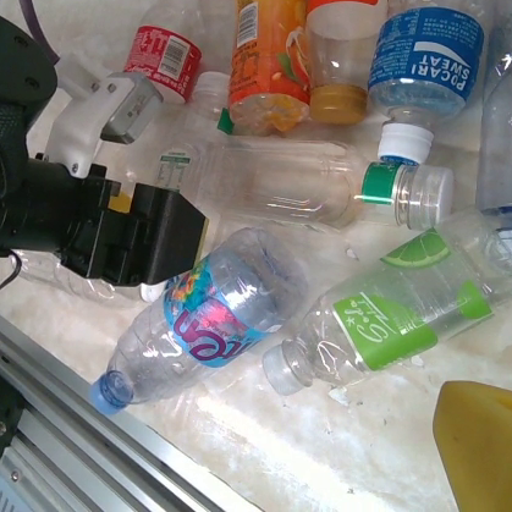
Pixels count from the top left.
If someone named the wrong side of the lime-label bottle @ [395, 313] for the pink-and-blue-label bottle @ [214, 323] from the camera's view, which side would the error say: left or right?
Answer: right
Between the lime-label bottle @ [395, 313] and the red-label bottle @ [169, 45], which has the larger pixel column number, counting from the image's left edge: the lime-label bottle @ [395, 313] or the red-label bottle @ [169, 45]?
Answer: the lime-label bottle
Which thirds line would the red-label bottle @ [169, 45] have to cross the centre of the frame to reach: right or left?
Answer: right
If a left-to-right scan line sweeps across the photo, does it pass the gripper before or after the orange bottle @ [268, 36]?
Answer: before
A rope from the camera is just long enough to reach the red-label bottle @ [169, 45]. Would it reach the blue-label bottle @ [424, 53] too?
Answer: yes
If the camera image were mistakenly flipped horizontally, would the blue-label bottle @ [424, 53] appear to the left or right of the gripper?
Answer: left
